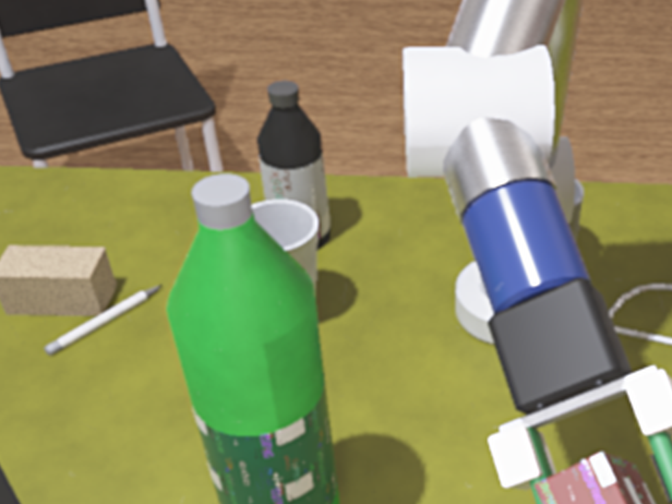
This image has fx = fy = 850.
does the bottle seen at <255, 381> exceed 99cm in distance from the camera
(yes/no)
no

Depth to point <288, 442>, please.
roughly 55.6cm

what is distance between the bottle seen at <255, 381> and the box seen at <54, 281>
roughly 40.7cm

How far does the pen seen at <98, 322> lie from the point of view of this shot?
roughly 86.2cm

